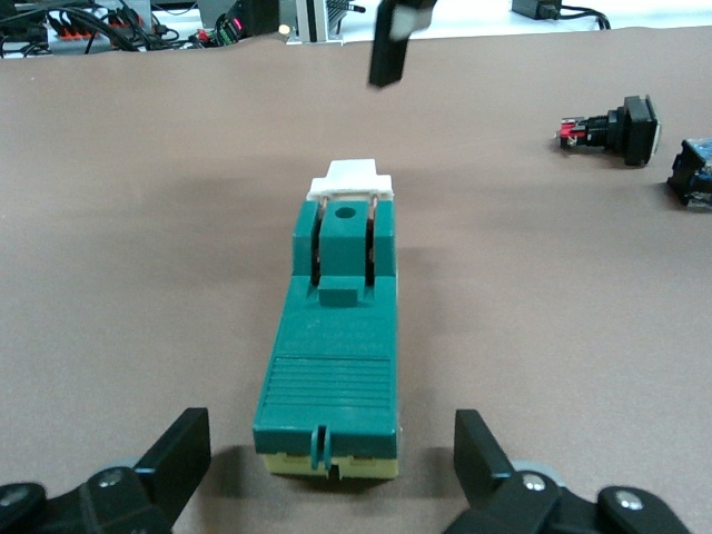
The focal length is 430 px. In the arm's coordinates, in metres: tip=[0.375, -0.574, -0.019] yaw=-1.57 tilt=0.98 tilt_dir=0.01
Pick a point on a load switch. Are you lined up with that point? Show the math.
Load switch: at (334, 356)
Going straight down, the gripper lands at: (332, 434)
Offset right in the picture ≈ 0.004 m
Offset up in the picture ≈ 0.005 m
Picture right, in the arm's axes = (cos(yaw), sin(yaw)) = (cos(-1.57), sin(-1.57)) = (0.001, -1.000)
Picture up, in the arm's axes = (-sin(yaw), cos(yaw)) = (1.000, 0.001)
Move = offset right × picture right + offset up × picture up = 0.004 × (0.001, -1.000) + 0.005 × (1.000, 0.001) = (0.005, -0.004) m
Goal = tip + move = (0.375, -0.574) + (0.005, -0.004) = (0.380, -0.578) m
Length of the move = √(0.005² + (-0.004)²) = 0.006 m
Lined up (within 0.02 m)? 0.006 < 0.02, so yes
